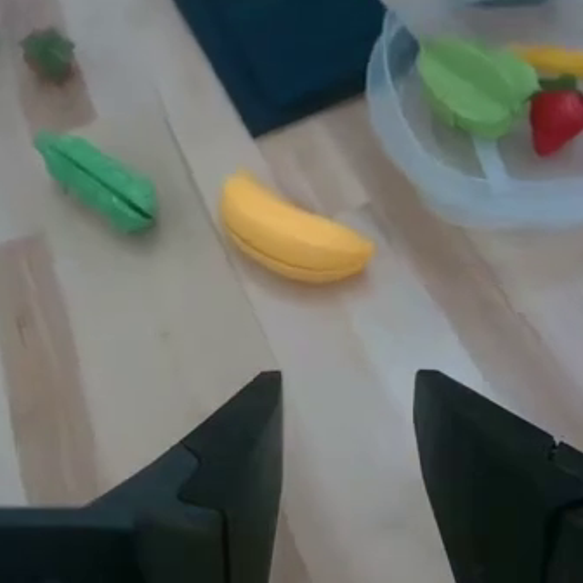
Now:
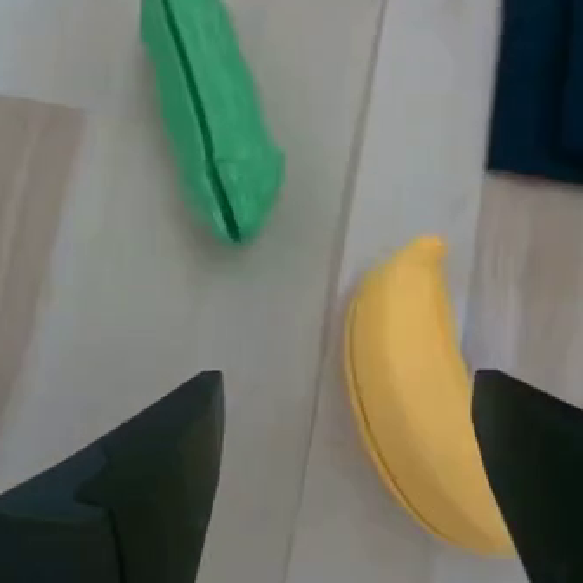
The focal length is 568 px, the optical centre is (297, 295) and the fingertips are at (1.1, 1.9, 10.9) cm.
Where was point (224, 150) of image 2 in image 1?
[122, 187]
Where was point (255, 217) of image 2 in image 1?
[151, 203]
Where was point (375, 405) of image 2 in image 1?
[266, 244]
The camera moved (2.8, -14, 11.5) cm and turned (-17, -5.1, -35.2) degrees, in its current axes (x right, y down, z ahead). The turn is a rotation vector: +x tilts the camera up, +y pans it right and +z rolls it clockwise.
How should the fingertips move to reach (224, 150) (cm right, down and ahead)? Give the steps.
Same point in image 1: (122, 187)
Lens distortion: small
Corrected for the turn = (122, 187) rotated by (17, 5.1, 35.2) degrees = (312, -69)
Shift in y = -69 - 150 = -219 px
Pixels from centre = -69 - 295 = -364 px
Depth = (focal length × move down - pixels from centre × move ahead) / shift = (568 × (-14) - (-364) × 11.5) / (-219) = (-7952 - (-4186)) / (-219) = -3766 / (-219) = 17.2 cm
Right of the camera = (x - centre x) × depth / focal length = (224 - 297) × 17.2 / 568 = -2.2 cm
Down from the camera = (y - centre y) × depth / focal length = (150 - 295) × 17.2 / 568 = -4.4 cm
Offset = (right, down, depth) - fingertips = (-2.2, -4.4, 17.2) - (1.1, 1.9, 10.9) = (-3.3, -6.3, 6.3) cm
Between the fingers? no
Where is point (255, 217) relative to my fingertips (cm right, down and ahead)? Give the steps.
Same point in image 1: (151, 203)
Lens distortion: small
Corrected for the turn = (151, 203) rotated by (17, 5.1, 35.2) degrees = (328, -33)
Shift in y = -33 - 217 = -250 px
Pixels from centre = -33 - 295 = -328 px
Depth = (focal length × move down - pixels from centre × move ahead) / shift = (568 × (-14) - (-328) × 11.5) / (-250) = (-7952 - (-3772)) / (-250) = -4180 / (-250) = 16.7 cm
Right of the camera = (x - centre x) × depth / focal length = (255 - 297) × 16.7 / 568 = -1.2 cm
Down from the camera = (y - centre y) × depth / focal length = (217 - 295) × 16.7 / 568 = -2.3 cm
Offset = (right, down, depth) - fingertips = (-1.2, -2.3, 16.7) - (1.1, 1.9, 10.9) = (-2.3, -4.2, 5.8) cm
Between the fingers? no
